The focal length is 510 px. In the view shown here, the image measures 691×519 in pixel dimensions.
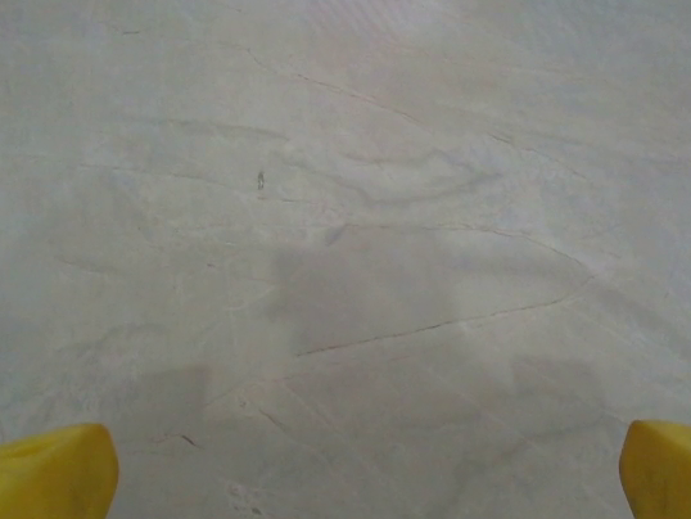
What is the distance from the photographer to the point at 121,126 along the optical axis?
0.737ft

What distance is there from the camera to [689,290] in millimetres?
193

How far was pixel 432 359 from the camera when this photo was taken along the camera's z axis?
0.167 metres

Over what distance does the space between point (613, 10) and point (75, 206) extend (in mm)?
360

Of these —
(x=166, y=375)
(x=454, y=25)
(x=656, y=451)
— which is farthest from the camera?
(x=454, y=25)

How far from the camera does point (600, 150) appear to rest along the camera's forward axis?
0.242 meters

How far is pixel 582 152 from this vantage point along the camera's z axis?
0.789 feet

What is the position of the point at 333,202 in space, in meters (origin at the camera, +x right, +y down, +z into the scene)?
(-0.005, -0.023, 0.206)

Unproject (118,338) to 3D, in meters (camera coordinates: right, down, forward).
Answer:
(-0.072, 0.025, 0.163)

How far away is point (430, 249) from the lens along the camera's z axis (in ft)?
0.642

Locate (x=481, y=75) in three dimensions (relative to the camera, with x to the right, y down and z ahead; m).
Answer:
(0.075, -0.102, 0.276)

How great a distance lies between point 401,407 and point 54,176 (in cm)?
16.2

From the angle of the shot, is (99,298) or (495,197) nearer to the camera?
(99,298)

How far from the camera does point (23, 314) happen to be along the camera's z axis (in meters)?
0.165

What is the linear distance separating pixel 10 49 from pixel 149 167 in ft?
0.382

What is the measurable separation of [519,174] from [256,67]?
0.471ft

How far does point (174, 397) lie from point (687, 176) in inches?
9.68

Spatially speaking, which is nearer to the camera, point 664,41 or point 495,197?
point 495,197

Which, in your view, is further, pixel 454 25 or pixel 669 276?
pixel 454 25

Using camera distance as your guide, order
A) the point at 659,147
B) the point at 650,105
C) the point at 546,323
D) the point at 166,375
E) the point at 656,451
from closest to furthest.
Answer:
the point at 656,451 < the point at 166,375 < the point at 546,323 < the point at 659,147 < the point at 650,105

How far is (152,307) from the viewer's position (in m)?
0.171

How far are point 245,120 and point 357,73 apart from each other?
70 mm

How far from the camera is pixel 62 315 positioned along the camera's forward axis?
0.166 metres
